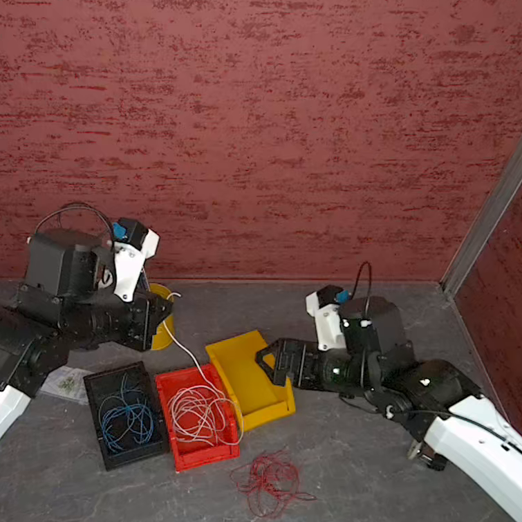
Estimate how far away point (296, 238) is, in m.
1.172
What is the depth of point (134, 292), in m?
0.577
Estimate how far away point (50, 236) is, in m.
0.485
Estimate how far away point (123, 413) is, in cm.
98.3
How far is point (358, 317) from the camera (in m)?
0.579
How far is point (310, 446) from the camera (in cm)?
96.2
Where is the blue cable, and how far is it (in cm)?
(133, 423), 95.0 cm
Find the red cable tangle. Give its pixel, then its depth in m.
(268, 482), 0.915 m
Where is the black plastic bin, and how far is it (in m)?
(127, 408), 0.977 m
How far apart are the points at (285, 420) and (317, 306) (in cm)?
34.1
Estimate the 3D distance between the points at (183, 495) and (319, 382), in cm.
36.8
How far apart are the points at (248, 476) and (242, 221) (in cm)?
55.3
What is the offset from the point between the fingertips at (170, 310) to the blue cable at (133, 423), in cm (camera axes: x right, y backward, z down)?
-8.0, -27.5, 20.5
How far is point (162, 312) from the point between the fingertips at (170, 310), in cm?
1.4
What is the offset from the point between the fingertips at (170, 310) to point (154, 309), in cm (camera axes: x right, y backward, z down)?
-1.4, 10.1, 0.3
